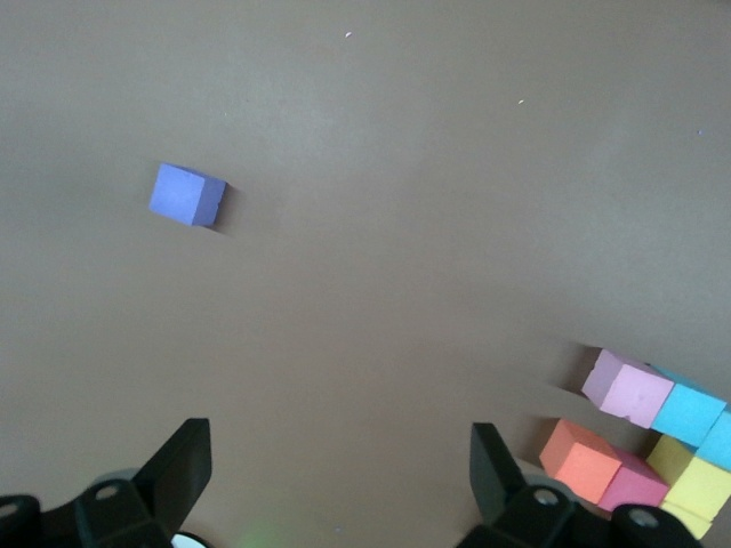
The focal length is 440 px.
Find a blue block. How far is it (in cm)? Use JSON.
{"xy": [186, 194], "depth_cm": 52.8}
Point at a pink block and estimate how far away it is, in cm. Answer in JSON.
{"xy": [623, 387], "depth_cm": 50.0}
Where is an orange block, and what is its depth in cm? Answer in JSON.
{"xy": [577, 457], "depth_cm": 52.0}
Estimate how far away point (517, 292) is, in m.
0.555
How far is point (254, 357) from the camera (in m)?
0.610
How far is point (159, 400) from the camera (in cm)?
63.8
